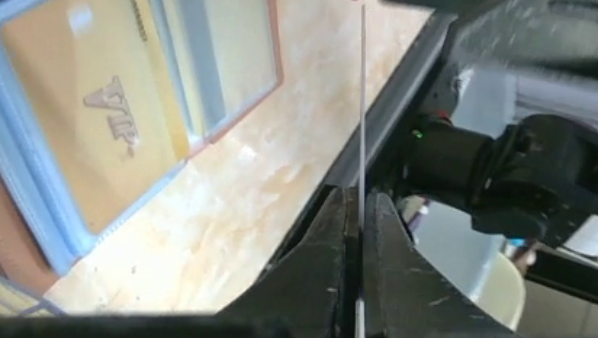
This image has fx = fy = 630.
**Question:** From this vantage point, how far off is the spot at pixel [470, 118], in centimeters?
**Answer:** Estimated at 63.0 centimeters.

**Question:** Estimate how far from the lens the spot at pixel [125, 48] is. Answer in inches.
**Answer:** Roughly 8.6 inches.

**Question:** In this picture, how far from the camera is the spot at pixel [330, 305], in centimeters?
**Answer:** Approximately 8.2 centimeters.

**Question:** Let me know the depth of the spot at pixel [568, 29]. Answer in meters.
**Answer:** 0.190 meters, roughly.

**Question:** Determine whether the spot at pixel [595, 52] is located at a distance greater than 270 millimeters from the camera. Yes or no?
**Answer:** No.

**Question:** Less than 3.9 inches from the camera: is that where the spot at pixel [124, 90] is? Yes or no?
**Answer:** No.

